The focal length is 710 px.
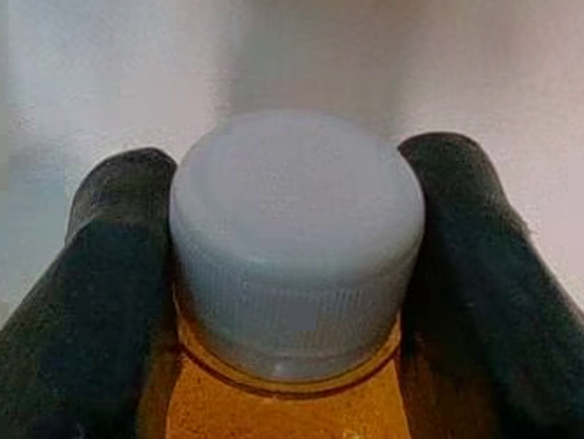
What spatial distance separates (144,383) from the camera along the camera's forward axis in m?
0.061

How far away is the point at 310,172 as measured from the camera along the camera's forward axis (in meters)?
0.079

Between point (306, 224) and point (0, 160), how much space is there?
0.244 metres

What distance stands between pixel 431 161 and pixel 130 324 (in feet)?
0.135

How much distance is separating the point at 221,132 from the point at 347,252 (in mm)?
23

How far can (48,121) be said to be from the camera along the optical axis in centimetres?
27.2

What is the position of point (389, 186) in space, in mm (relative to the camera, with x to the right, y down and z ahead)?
(10, -4, 79)

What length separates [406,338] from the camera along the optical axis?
0.084 m

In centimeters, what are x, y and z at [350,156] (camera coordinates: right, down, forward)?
(0.7, -0.7, 8.2)

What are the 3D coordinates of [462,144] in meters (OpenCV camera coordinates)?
(0.021, -0.009, 0.089)

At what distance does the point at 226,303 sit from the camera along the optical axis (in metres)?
0.073

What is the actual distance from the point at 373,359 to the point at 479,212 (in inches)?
0.82

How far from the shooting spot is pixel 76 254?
0.232 feet

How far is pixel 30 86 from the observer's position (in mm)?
264

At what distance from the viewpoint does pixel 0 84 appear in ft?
0.872

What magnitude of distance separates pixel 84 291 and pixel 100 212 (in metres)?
0.014

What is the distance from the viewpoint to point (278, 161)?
0.080m
